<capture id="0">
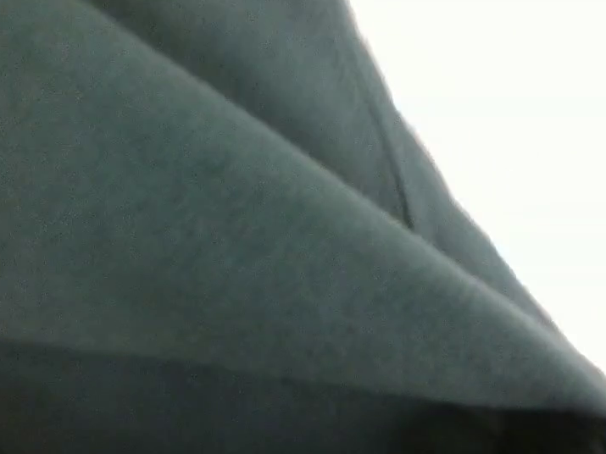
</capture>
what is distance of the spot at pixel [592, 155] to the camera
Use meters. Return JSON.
{"value_m": 0.202}
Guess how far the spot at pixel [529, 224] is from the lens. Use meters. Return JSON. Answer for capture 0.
{"value_m": 0.195}
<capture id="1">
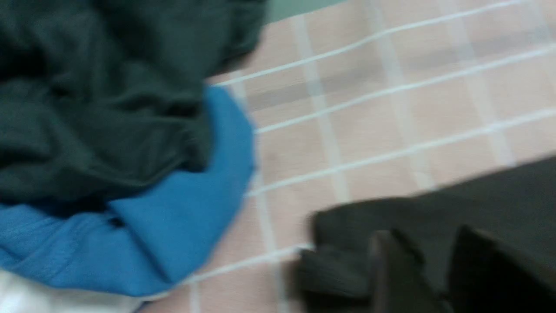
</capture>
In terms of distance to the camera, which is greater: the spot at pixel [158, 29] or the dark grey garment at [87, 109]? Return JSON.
{"value": "spot at pixel [158, 29]"}
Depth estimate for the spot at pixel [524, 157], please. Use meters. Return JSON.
{"value_m": 0.210}
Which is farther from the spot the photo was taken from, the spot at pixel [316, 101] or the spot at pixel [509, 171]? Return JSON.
{"value": "spot at pixel [316, 101]"}
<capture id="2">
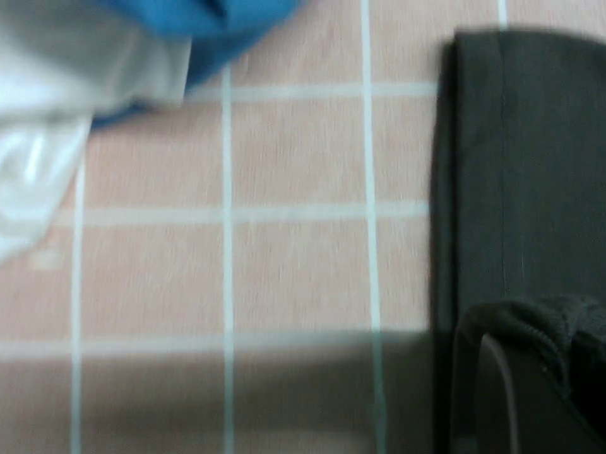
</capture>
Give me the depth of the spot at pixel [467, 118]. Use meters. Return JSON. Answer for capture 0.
{"value_m": 0.191}
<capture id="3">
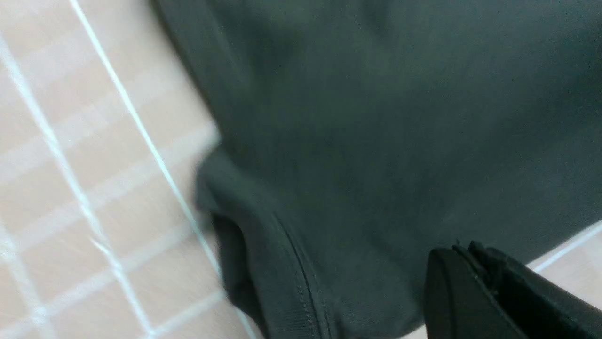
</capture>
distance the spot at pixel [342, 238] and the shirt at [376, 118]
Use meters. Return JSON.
{"value_m": 0.069}
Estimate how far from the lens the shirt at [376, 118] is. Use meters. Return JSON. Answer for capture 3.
{"value_m": 0.238}
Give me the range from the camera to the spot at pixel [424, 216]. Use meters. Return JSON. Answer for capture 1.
{"value_m": 0.206}
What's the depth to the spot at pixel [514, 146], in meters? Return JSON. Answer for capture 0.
{"value_m": 0.195}
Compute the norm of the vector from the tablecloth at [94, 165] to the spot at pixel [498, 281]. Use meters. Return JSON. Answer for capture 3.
{"value_m": 0.213}
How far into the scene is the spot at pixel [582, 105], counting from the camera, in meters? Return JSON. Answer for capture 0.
{"value_m": 0.202}
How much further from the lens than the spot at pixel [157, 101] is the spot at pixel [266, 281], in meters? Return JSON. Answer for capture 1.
{"value_m": 0.051}
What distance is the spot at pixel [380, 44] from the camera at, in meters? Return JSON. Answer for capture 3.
{"value_m": 0.240}
